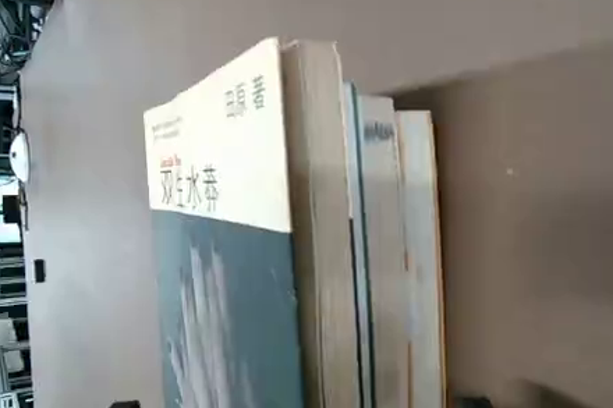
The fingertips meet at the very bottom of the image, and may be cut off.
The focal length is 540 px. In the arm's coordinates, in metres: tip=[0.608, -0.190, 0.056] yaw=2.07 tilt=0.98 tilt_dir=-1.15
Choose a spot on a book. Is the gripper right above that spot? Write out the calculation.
Book: pixel (245, 158)
Spot straight below the gripper: (373, 384)
Error right in the image ≈ -0.016 m
Error up in the image ≈ 0.070 m
Image right, in the arm's axes = (cos(yaw), sin(yaw)) = (cos(2.07), sin(2.07)) = (-0.479, 0.878)
Image up, in the arm's axes = (-sin(yaw), cos(yaw)) = (-0.878, -0.479)
Move = error right · image right + error up · image up = -0.016 · (-0.479, 0.878) + 0.070 · (-0.878, -0.479) = (-0.054, -0.048) m
Goal = tip + move = (0.608, -0.190) + (-0.054, -0.048) = (0.554, -0.238) m
Length of the move = √((-0.054)² + (-0.048)²) = 0.072 m
Lined up (within 0.02 m)? 0.072 ≥ 0.02, so no
